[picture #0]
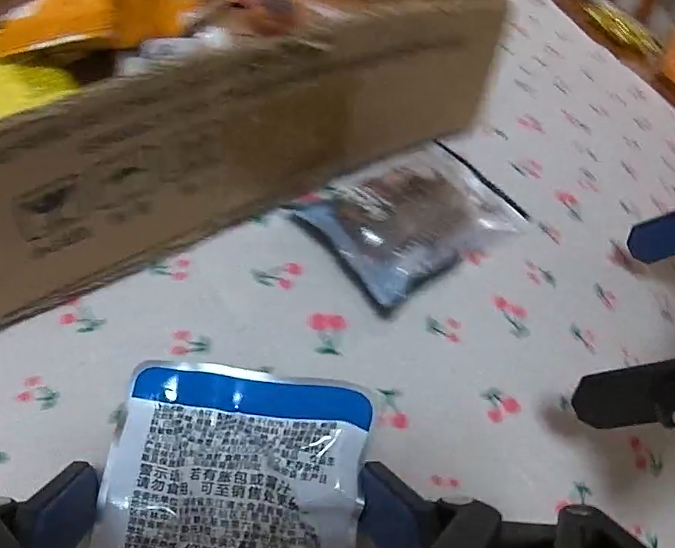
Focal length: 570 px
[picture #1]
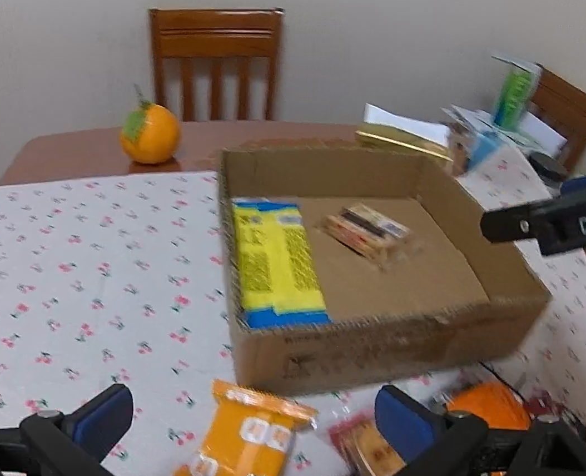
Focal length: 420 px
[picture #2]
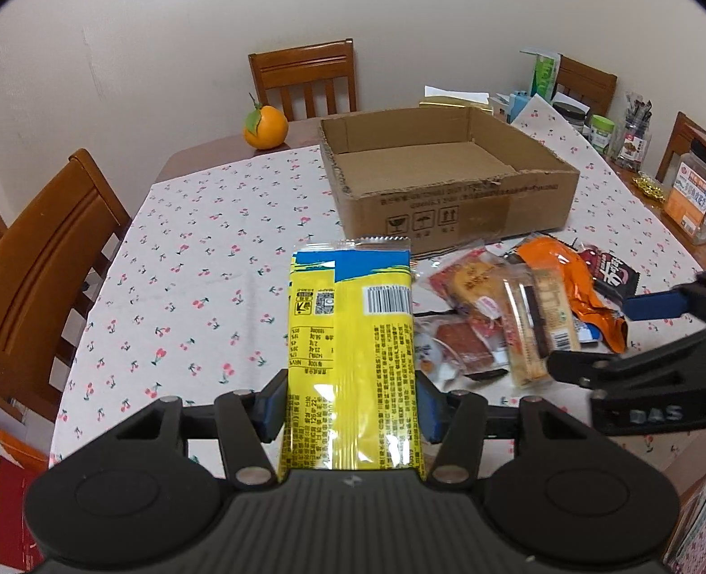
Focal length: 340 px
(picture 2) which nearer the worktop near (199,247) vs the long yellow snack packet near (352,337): The long yellow snack packet.
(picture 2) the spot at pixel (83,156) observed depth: 379 millimetres.
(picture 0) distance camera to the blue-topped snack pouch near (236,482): 142 millimetres.
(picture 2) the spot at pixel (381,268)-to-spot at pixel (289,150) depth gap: 362 millimetres.
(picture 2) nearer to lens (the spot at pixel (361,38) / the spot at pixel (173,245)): The spot at pixel (173,245).
